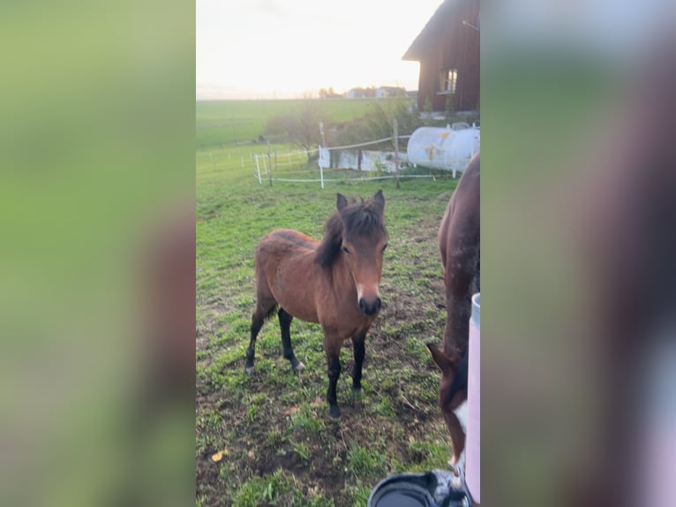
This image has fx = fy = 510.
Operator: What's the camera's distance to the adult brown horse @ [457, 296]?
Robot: Roughly 2269 mm from the viewpoint.
